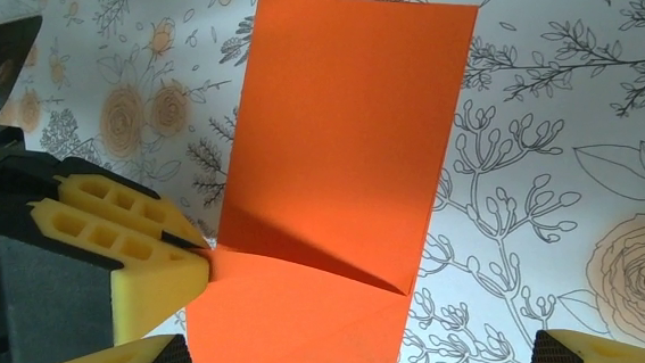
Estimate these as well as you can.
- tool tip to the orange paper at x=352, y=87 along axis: 105 mm.
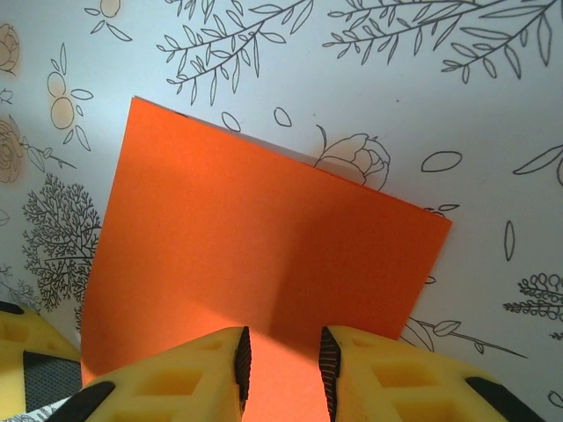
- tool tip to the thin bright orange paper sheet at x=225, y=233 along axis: 19 mm.
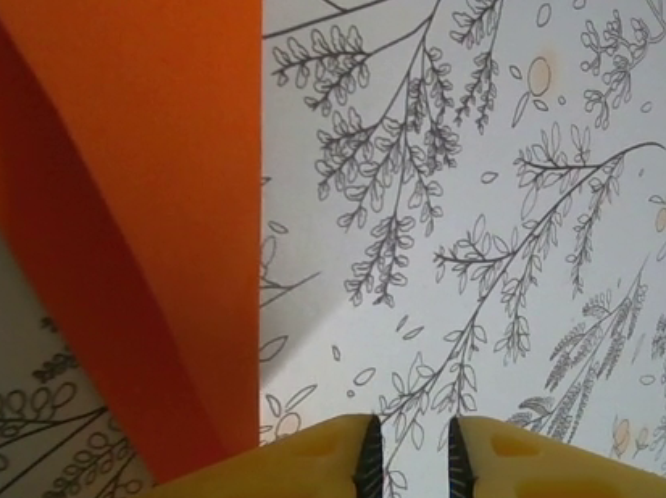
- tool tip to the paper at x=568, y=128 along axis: 83 mm.
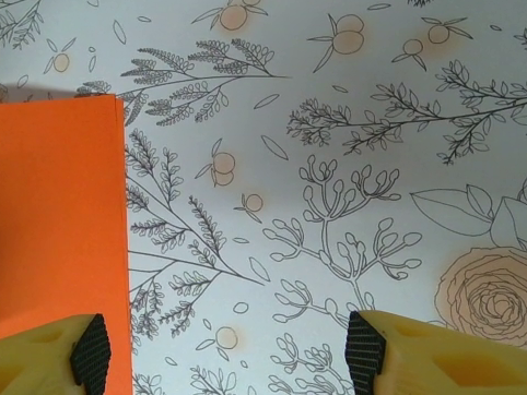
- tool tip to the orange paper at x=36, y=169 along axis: 112 mm.
